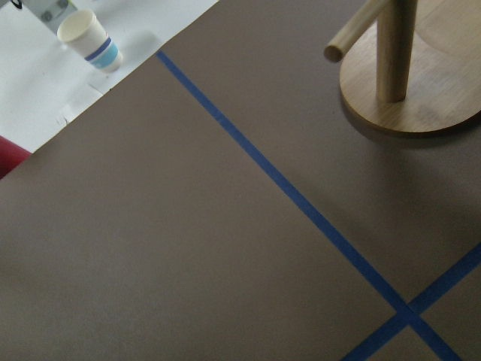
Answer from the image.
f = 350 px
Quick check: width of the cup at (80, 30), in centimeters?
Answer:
5.7 cm.
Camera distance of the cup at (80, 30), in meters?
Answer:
0.541 m.
